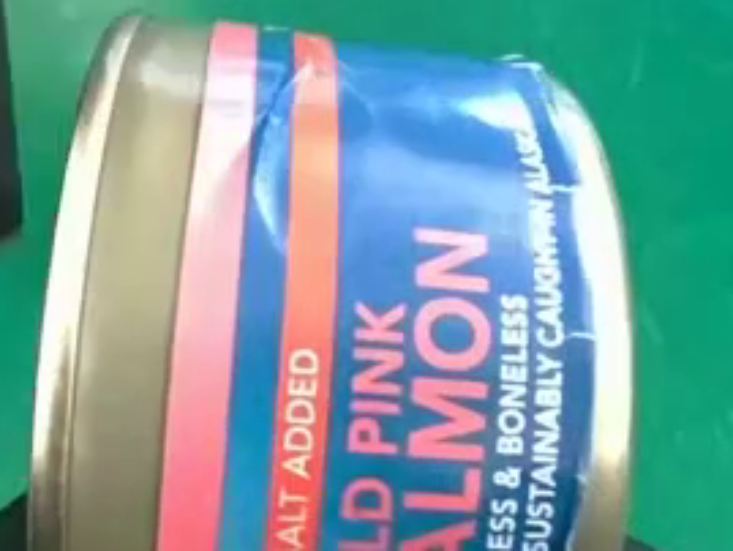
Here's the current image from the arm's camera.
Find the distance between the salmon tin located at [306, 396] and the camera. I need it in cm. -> roughly 6.9 cm
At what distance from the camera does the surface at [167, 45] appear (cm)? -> roughly 8.2 cm
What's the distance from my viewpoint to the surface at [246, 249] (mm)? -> roughly 71 mm
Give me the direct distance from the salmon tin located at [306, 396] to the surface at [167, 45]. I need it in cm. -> roughly 3.6 cm
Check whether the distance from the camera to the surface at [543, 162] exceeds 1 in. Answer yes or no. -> yes
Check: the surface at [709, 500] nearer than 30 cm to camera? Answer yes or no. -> yes
